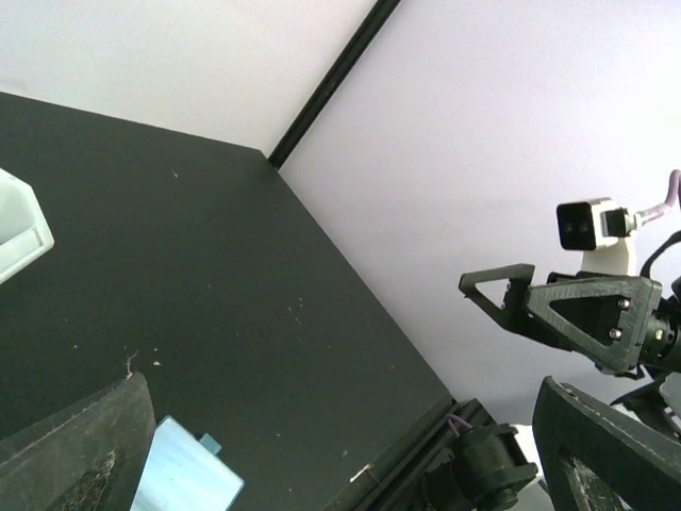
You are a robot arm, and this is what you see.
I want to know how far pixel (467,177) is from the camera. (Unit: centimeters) 81.3 cm
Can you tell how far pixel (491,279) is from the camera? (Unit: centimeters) 37.7 cm
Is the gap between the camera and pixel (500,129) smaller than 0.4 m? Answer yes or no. No
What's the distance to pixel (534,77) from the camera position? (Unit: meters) 0.736 m
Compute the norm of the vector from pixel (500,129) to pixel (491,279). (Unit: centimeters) 50.0 cm
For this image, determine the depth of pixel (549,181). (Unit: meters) 0.733 m
